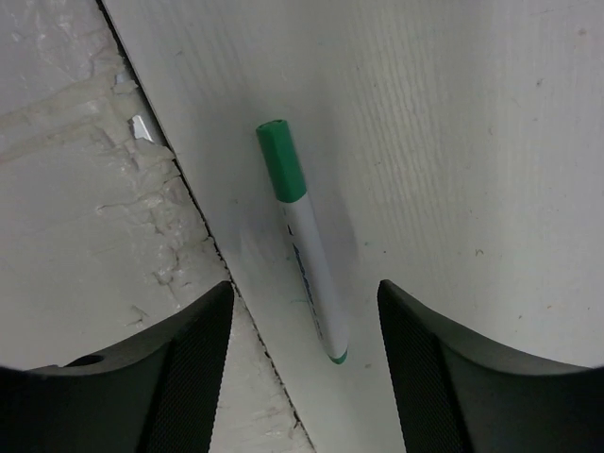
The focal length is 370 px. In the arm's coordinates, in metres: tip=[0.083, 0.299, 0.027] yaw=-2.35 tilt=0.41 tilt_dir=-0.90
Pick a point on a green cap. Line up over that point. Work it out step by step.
Green cap: pixel (274, 134)
Going straight down, the gripper lands at: (304, 258)
Error right in the image: about -0.011 m
Error up in the image: about 0.054 m
Image right, in the arm's axes = (cos(yaw), sin(yaw)) = (cos(-2.35), sin(-2.35)) = (-0.703, -0.711)
Image up, in the arm's axes = (-sin(yaw), cos(yaw)) = (0.711, -0.703)
Move = error right * image right + error up * image up = -0.011 * (-0.703, -0.711) + 0.054 * (0.711, -0.703) = (0.046, -0.030) m
New position = tip + move = (0.083, 0.299) + (0.046, -0.030) = (0.129, 0.269) m
Length of the move = sqrt(0.046^2 + (-0.030)^2) = 0.055 m
Already lined up (within 0.02 m)? 0.055 >= 0.02, so no
